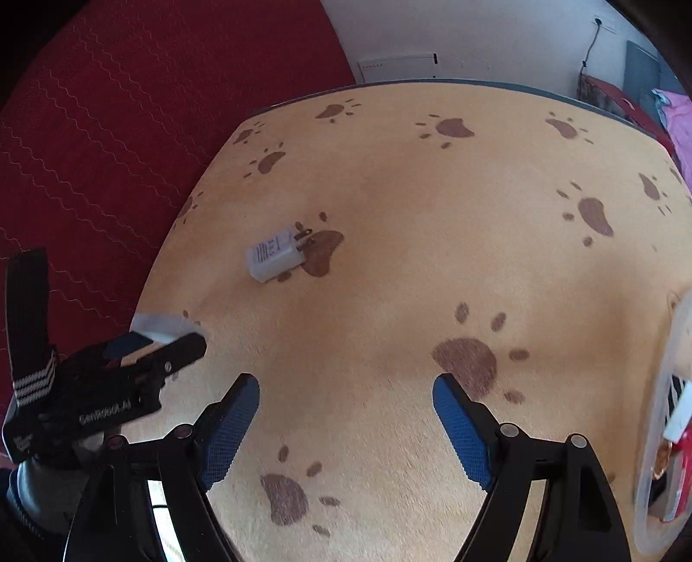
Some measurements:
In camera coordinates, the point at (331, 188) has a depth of 23.6cm.
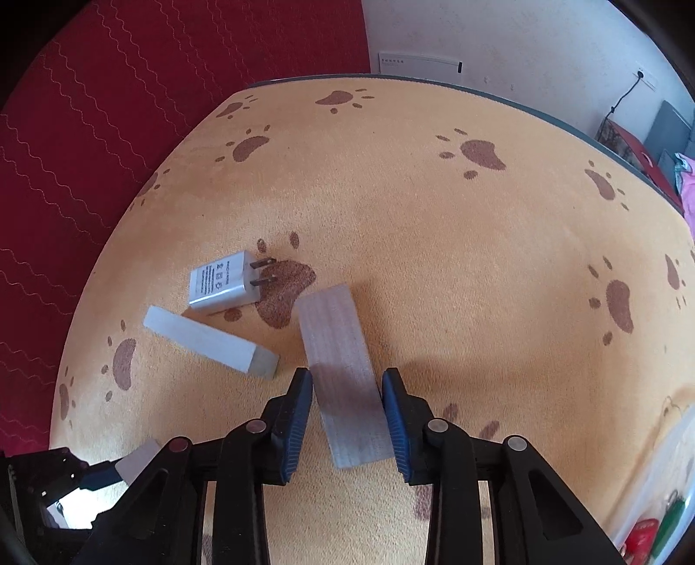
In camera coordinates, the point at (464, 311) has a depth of 13.9cm.
